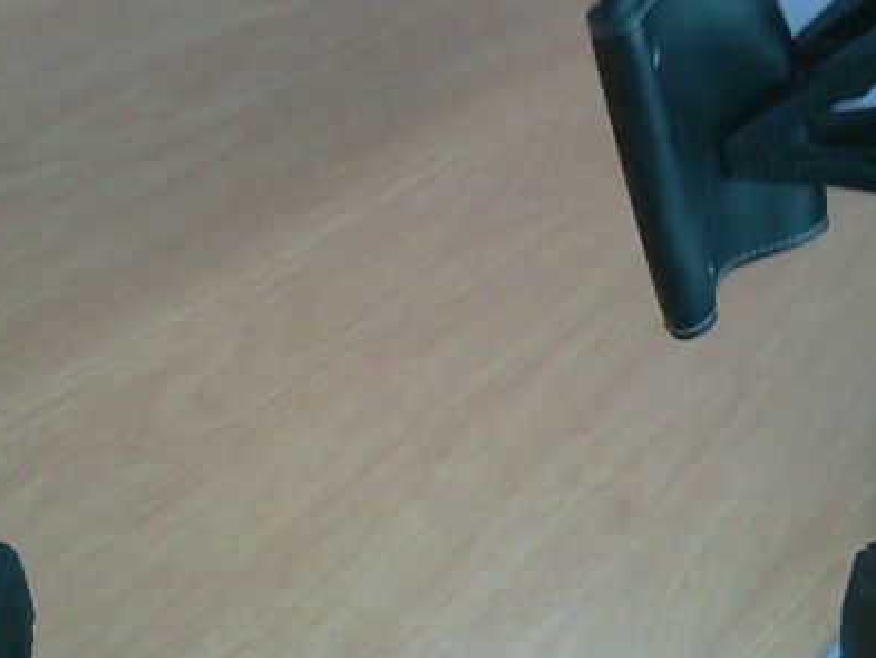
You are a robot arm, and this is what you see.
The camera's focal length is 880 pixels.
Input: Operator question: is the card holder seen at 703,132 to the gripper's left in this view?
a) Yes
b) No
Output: b
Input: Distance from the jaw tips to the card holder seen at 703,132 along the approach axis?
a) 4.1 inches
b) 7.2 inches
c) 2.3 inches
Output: b
